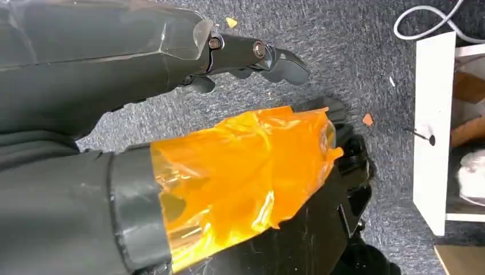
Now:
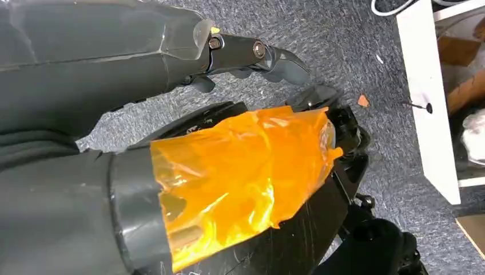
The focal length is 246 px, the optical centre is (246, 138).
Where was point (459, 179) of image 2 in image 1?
[447, 212]
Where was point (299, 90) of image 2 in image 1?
[307, 98]
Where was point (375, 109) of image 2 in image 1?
[378, 129]
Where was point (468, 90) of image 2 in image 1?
[473, 128]
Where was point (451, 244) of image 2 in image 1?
[425, 269]
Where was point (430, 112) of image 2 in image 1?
[433, 144]
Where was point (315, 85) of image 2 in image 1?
[324, 95]
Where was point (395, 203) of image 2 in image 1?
[380, 222]
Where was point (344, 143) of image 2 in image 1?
[354, 177]
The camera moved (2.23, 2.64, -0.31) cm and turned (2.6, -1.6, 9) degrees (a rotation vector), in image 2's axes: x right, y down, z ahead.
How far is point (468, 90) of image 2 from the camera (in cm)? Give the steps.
In image 1: (473, 128)
Lens distortion: small
With the camera's turn undone = (473, 128) rotated by (-2.6, 1.6, -9) degrees = (481, 102)
Shift in x = 481 − 468 = 13 px
Pixels from centre = 481 − 246 = 235 px
Depth = (focal length × move right − pixels from centre × move ahead) ÷ shift = (246 × 2.23 − 235 × (-0.31)) ÷ 13 = (548.58 − (-72.85)) ÷ 13 = 621.43 ÷ 13 = 47.8 cm
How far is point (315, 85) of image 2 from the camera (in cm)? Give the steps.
In image 1: (324, 95)
Lens distortion: small
With the camera's turn undone = (324, 95) rotated by (-2.6, 1.6, -9) degrees = (324, 94)
Shift in x = 324 − 315 = 9 px, too small to triangulate
Estimated depth ≈ 66.1 cm
